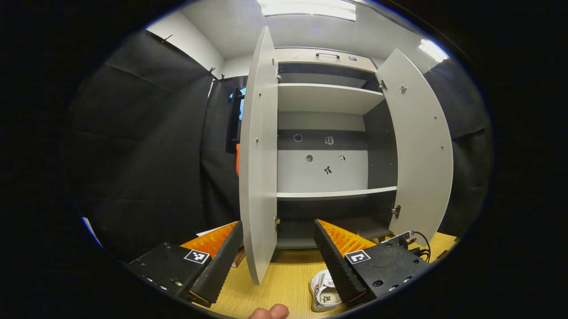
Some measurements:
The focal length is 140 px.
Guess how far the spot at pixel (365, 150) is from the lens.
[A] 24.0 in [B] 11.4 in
A
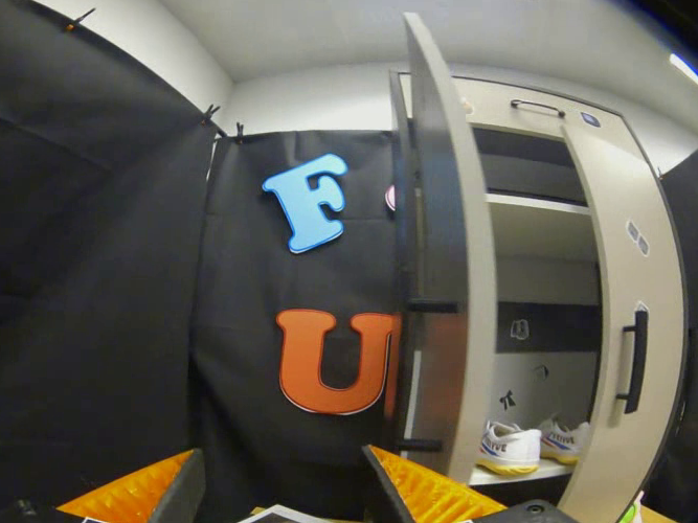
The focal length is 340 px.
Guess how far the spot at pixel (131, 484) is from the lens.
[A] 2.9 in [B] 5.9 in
A
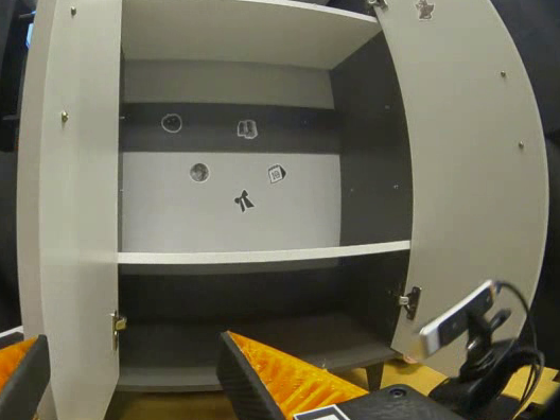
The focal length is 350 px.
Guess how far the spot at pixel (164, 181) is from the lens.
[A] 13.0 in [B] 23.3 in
B
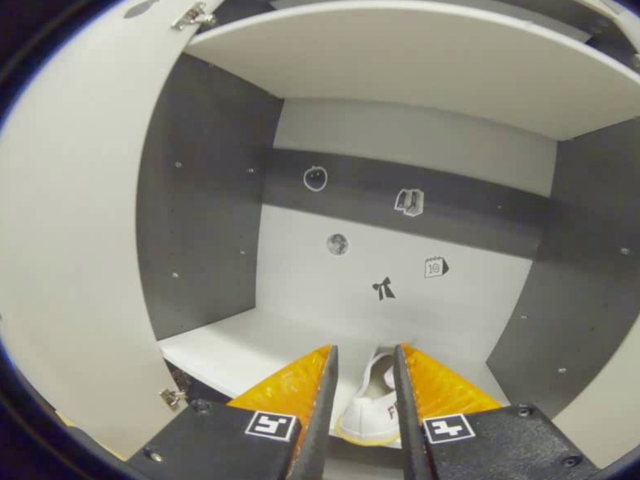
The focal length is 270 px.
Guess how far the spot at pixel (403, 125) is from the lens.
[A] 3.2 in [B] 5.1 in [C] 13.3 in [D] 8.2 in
C
